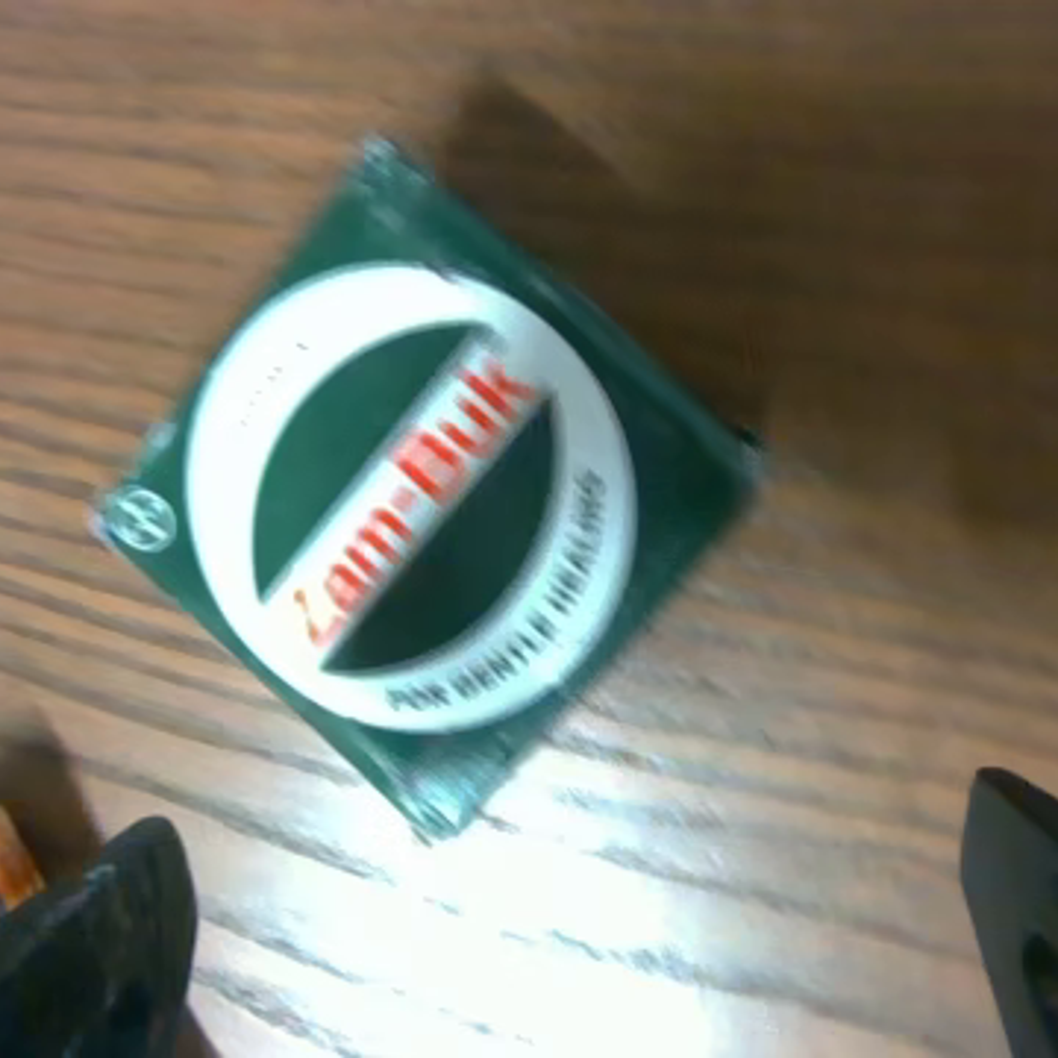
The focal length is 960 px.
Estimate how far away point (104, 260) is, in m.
0.14
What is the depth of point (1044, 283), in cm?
11.9
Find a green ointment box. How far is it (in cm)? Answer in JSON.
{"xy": [430, 489], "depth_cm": 11.0}
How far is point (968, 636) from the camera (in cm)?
12.7
